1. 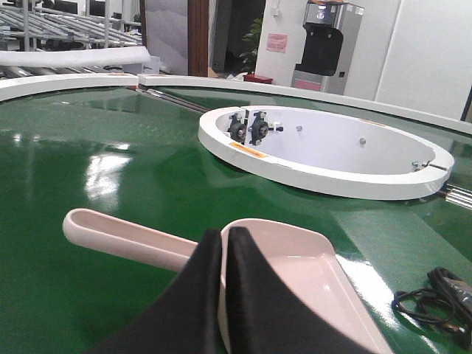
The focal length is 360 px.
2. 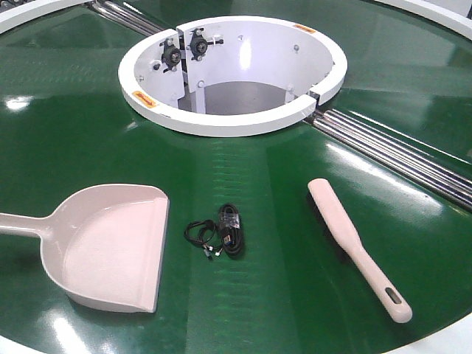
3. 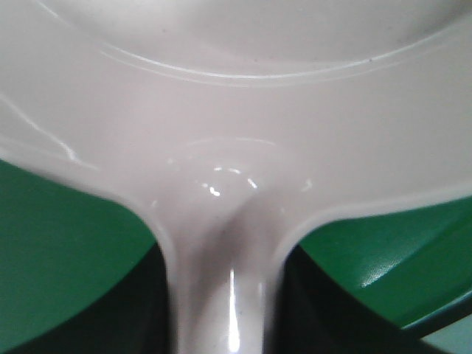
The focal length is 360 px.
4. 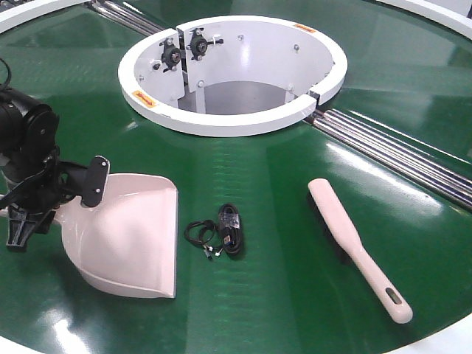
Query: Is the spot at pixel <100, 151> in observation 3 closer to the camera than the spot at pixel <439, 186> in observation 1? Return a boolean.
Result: true
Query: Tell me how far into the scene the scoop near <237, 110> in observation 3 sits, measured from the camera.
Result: around 4.6 in
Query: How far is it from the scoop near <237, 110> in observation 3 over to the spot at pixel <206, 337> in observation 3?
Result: around 2.6 in
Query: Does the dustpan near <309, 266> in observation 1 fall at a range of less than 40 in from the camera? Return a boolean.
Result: true
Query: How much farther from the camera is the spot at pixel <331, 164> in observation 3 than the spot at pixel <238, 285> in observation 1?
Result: 0.9 in
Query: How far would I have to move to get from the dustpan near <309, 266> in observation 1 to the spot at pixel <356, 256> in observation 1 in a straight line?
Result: around 3.0 in
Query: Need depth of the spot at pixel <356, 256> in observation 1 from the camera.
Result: around 18.0 in
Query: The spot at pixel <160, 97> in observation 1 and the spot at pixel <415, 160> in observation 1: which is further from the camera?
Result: the spot at pixel <160, 97> in observation 1
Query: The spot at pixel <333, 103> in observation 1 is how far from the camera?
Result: around 65.1 in
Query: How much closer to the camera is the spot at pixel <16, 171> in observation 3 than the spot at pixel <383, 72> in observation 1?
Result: 131.3 in
